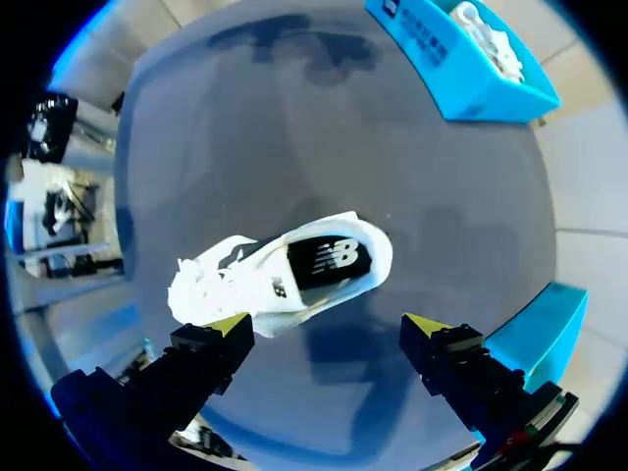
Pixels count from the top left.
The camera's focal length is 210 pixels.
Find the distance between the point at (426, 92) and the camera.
Approx. 252mm.
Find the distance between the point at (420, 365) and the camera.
Approx. 76mm.
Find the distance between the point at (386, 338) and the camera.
Approx. 277mm.
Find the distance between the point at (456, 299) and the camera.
Approx. 277mm.
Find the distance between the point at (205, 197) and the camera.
Approx. 256mm.
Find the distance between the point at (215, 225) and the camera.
Approx. 259mm.
